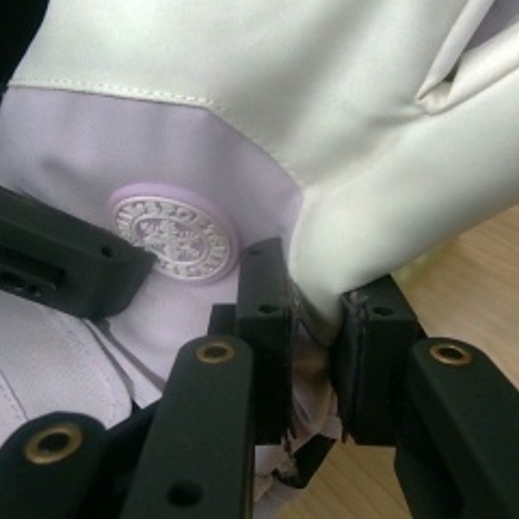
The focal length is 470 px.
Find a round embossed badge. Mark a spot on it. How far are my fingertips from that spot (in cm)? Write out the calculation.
Where the fingertips would meet: at (295, 286), depth ≈ 11.2 cm
Round embossed badge: at (169, 221), depth ≈ 9.4 cm
Ahead = object depth - fingertip depth = 9.4 - 11.2 = -1.8 cm
Right of the fingertips ≈ -2.6 cm
Down from the fingertips ≈ -1.4 cm
Straight-line distance = √(ahead² + right² + down²) = √((-1.8)² + (-2.6)² + (-1.4)²) = 3.5 cm
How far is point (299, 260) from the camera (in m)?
0.09
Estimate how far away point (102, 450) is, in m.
0.05
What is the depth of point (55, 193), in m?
0.10
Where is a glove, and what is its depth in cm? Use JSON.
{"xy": [340, 126], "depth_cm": 8.1}
